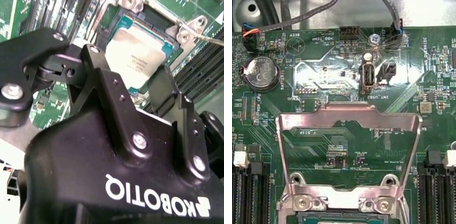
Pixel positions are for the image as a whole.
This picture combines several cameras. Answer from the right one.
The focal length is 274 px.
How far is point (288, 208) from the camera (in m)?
0.161
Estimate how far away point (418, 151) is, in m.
0.159
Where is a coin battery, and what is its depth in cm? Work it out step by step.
Position in the image: (262, 72)
Edge pixels: (249, 61), (275, 87)
Size in pixels = √((275 - 249)² + (87 - 61)²) = 37 px
Actual size ≈ 2.3 cm
Depth = focal length · actual size / size in pixels = 274 · 2.3 / 37 = 17.0 cm
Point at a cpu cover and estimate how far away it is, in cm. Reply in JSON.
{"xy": [348, 114], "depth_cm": 11.0}
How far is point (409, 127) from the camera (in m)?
0.113
